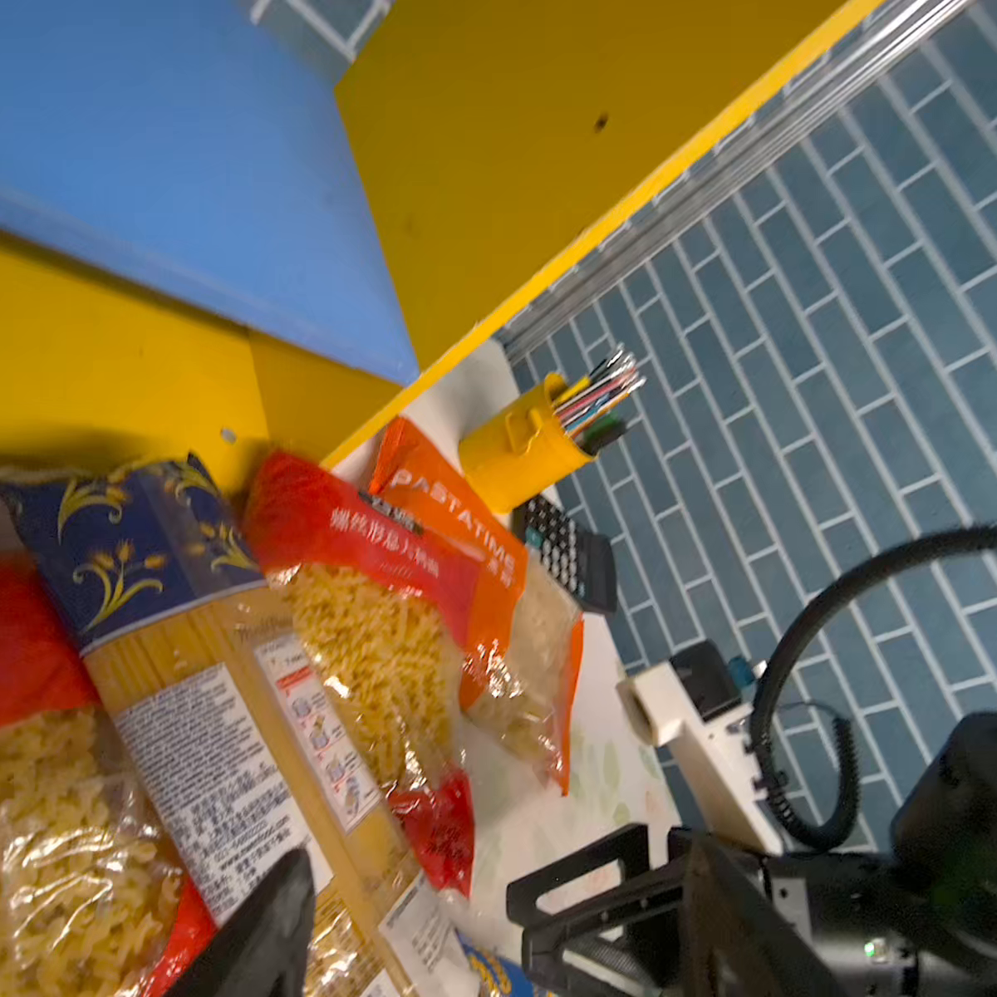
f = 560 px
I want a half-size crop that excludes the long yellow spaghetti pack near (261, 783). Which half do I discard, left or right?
left
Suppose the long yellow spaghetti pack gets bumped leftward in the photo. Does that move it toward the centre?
no
